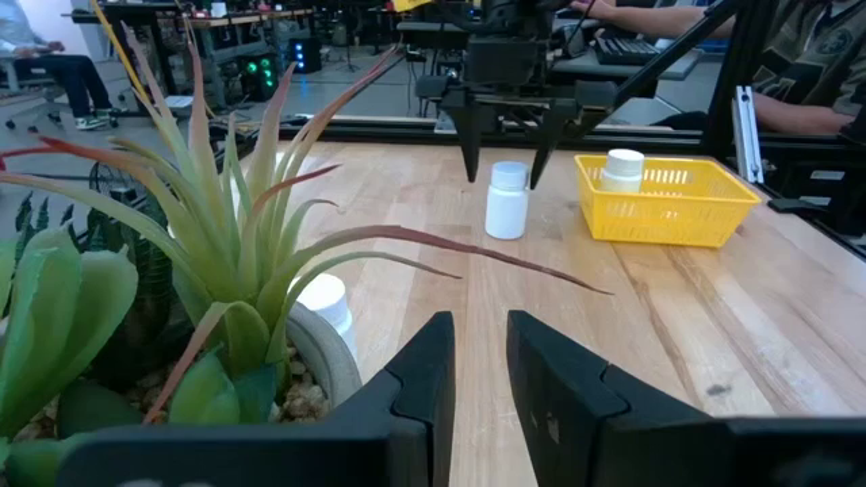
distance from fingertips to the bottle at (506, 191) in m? 0.328m
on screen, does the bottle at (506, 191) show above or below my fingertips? above
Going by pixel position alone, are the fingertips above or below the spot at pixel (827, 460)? above
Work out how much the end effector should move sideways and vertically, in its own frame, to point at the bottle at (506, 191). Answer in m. 0.057m to the right, 0.038m down
